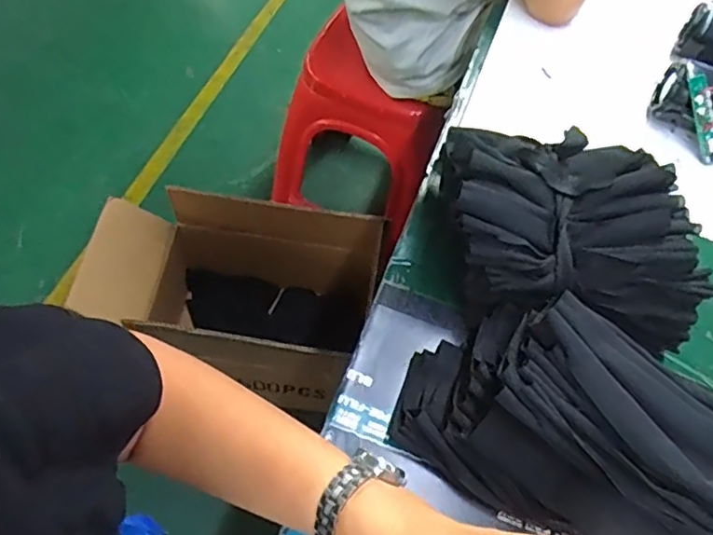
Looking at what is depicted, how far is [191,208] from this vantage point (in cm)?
103.3

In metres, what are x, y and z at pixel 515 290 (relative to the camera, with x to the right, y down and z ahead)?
(0.122, 0.017, 0.461)

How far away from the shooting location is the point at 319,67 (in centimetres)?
102.0

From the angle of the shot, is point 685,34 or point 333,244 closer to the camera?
point 685,34

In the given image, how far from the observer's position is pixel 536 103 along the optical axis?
646 millimetres

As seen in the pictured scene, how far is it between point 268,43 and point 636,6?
1.064m

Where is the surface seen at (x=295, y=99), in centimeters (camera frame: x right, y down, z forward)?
(-11.0, -30.5, 107.6)

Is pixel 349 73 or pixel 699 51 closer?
pixel 699 51

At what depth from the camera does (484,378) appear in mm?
429

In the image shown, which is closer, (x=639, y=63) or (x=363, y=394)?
(x=363, y=394)

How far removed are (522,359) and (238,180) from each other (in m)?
1.128

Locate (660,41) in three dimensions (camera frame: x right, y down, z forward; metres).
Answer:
(0.355, -0.265, 0.711)

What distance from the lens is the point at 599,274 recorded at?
45.3cm

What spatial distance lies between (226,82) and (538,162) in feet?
3.889

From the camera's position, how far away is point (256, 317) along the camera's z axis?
130.9 centimetres

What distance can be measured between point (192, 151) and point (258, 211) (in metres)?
0.495

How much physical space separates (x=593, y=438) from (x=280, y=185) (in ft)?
3.109

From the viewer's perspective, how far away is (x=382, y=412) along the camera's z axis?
1.520ft

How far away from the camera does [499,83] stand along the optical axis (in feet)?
2.134

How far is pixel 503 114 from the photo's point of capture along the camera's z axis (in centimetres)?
63.4

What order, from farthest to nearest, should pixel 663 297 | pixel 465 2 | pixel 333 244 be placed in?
1. pixel 333 244
2. pixel 465 2
3. pixel 663 297

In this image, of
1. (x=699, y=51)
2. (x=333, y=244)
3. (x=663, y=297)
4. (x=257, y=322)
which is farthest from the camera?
(x=257, y=322)

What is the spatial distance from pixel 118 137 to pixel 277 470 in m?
1.321
